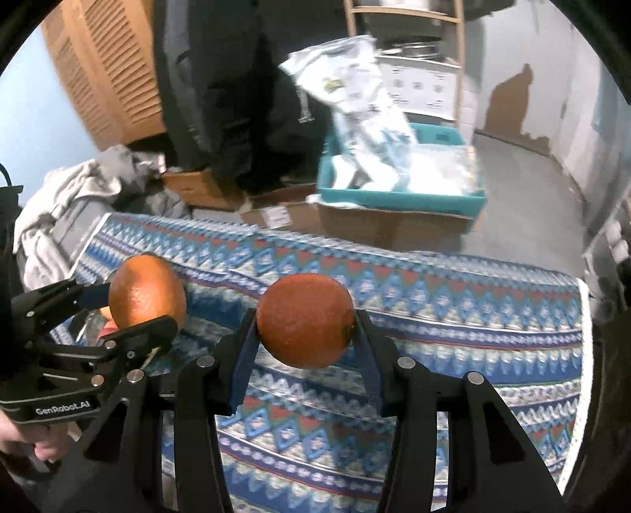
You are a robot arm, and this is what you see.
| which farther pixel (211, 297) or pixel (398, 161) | pixel (398, 161) |
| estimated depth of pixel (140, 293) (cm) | 12.4 |
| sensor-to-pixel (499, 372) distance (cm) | 21.0 |
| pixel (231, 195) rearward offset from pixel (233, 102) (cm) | 48.0 |
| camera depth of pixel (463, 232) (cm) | 45.8 |
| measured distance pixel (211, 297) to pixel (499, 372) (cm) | 40.8 |
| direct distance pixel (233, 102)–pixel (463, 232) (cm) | 58.6 |
